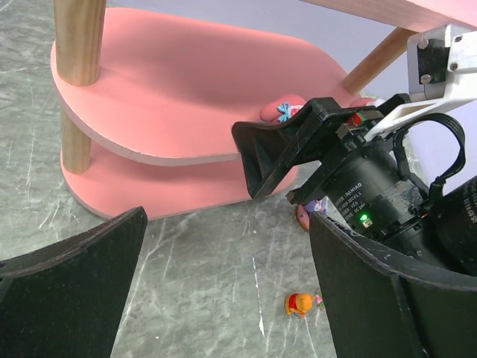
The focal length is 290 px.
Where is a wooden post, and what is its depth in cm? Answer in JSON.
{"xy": [393, 46], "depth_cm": 35.6}
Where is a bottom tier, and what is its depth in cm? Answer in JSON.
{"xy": [116, 184], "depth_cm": 38.3}
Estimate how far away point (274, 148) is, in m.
0.236
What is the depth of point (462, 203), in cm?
16.2
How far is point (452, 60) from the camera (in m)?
0.165
